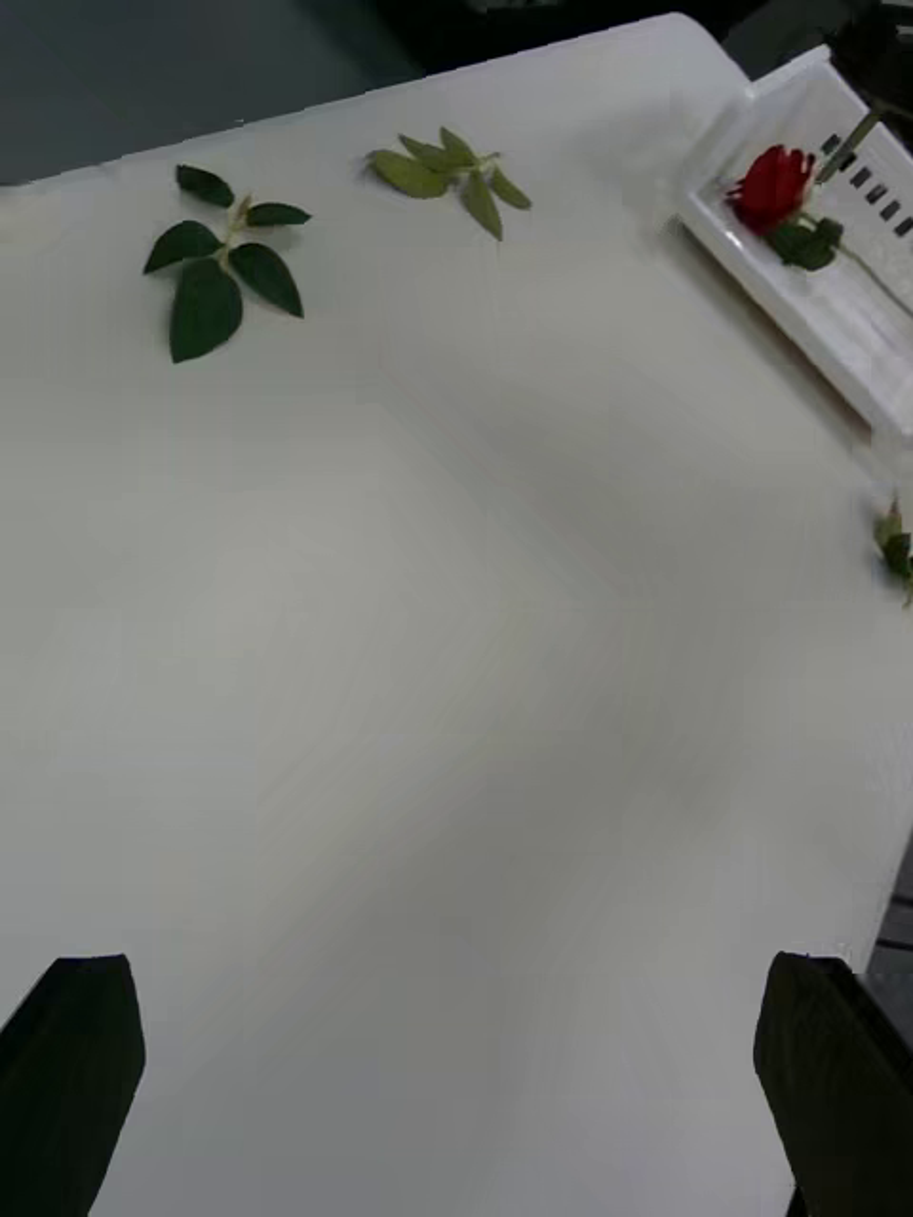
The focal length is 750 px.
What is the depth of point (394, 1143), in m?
0.335
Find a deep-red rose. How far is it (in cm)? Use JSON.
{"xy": [771, 189], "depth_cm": 75.3}
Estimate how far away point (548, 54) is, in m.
0.763
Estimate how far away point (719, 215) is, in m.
0.778
